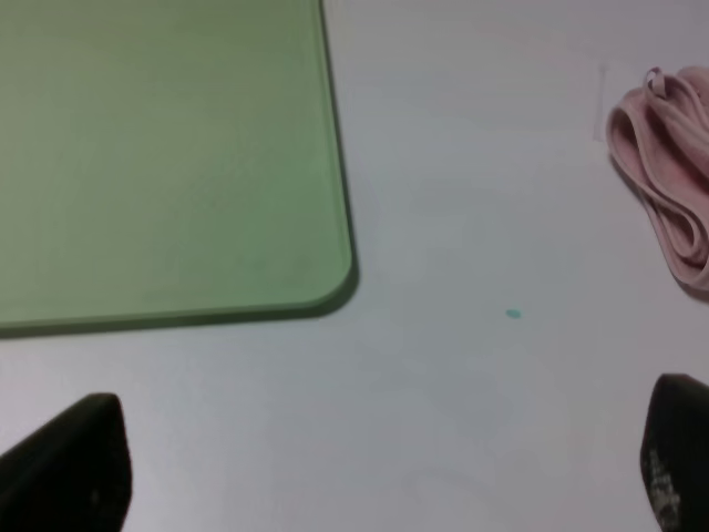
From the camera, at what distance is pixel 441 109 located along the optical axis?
526mm

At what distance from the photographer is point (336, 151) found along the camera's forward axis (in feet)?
1.61

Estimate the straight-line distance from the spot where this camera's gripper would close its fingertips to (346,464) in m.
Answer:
0.25

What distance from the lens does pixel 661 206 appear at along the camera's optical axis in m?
0.45

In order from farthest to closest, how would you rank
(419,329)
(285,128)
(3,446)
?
1. (285,128)
2. (419,329)
3. (3,446)

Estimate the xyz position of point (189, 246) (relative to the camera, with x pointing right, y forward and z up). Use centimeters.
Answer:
(-11.0, 43.4, 1.6)

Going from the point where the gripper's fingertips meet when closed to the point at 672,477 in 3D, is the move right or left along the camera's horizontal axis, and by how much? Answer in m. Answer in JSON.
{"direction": "right", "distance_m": 0.049}

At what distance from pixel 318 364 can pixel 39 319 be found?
166mm

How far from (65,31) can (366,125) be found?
25.4cm

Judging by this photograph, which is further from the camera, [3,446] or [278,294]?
[278,294]

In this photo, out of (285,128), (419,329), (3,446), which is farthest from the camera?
(285,128)

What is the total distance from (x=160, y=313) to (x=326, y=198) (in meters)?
0.14

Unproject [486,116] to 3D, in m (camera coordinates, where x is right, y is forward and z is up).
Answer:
(0.098, 0.523, 0.120)

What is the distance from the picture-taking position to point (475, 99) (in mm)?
534

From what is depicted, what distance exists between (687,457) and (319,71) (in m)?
0.48

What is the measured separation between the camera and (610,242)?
45.9 cm

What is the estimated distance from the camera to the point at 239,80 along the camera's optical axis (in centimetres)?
52.6

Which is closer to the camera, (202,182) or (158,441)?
(158,441)

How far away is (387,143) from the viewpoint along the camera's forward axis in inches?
19.77

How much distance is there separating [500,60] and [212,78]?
236 millimetres

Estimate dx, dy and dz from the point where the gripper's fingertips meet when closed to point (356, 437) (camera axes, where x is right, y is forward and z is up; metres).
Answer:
(-0.006, 0.249, -0.062)

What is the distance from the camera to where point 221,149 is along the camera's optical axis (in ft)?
1.59

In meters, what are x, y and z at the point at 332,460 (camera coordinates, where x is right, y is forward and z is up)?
(-0.015, 0.364, -0.102)

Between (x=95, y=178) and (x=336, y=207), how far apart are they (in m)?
0.16

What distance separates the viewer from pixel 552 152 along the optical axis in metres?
0.50

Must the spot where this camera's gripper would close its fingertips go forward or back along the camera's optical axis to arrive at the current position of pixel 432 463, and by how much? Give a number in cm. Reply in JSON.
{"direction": "forward", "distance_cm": 24.3}

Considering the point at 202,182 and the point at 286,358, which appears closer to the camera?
the point at 286,358
